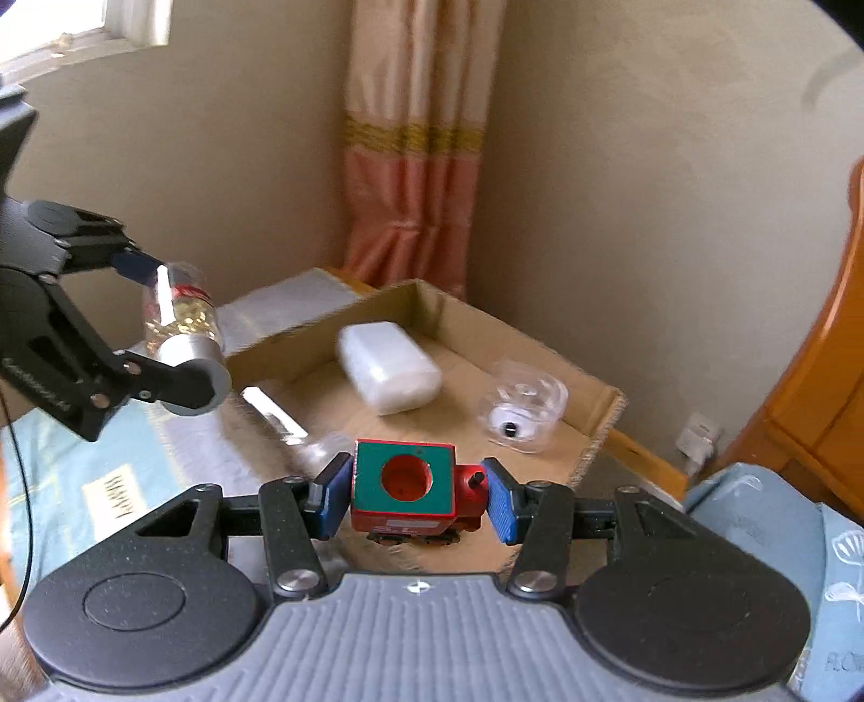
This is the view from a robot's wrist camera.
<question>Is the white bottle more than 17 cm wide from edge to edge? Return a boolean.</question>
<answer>false</answer>
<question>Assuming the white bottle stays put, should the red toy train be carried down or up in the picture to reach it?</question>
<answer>up</answer>
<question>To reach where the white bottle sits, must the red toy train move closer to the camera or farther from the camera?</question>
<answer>farther</answer>
